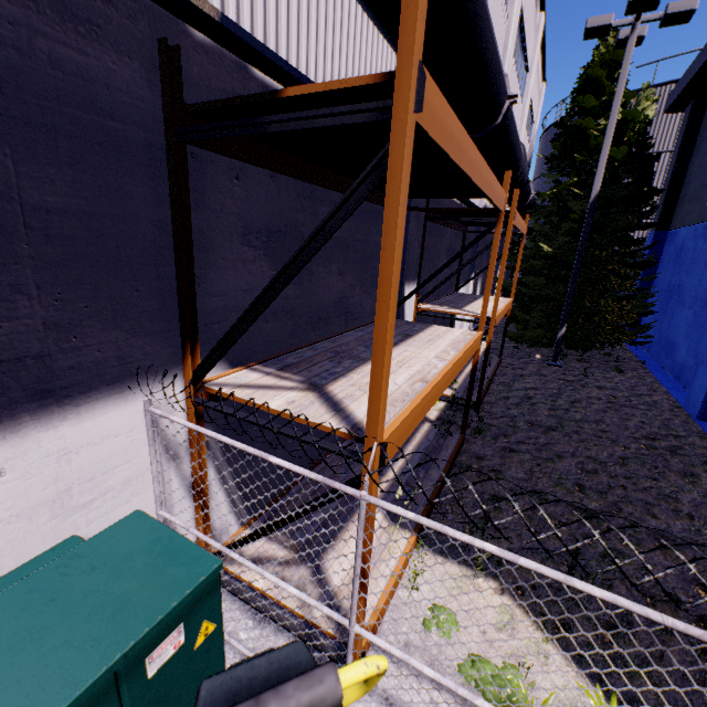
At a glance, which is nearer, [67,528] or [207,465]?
[67,528]

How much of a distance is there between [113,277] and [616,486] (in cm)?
750

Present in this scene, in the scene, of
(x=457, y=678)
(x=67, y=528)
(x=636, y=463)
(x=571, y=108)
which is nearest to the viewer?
(x=67, y=528)

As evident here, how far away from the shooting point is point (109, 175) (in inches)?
93.3

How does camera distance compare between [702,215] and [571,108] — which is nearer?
[702,215]

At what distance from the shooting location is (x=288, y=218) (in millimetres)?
4031

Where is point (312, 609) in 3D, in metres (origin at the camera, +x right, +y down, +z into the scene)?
(-0.39, 2.43, 3.36)

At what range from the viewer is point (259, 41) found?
2902mm

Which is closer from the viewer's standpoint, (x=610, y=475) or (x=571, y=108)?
(x=610, y=475)

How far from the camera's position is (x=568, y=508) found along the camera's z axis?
17.4 feet

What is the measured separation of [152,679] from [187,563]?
22.0 inches

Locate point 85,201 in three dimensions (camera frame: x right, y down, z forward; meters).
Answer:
(-1.73, -0.98, 2.28)

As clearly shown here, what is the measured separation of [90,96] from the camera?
7.19 feet

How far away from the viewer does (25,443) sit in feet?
7.36

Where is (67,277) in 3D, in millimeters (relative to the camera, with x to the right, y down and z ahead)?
(-1835, -486, 2271)

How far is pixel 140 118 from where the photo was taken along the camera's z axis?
2471mm

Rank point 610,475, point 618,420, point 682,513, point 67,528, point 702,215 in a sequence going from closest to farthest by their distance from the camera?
point 67,528, point 682,513, point 610,475, point 618,420, point 702,215

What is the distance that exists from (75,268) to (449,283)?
10607 mm

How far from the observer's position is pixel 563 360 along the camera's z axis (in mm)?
13078

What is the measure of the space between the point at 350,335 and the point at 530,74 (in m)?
20.9

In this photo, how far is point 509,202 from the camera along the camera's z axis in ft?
44.9

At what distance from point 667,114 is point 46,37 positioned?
2490cm

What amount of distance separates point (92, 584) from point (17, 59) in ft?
9.59
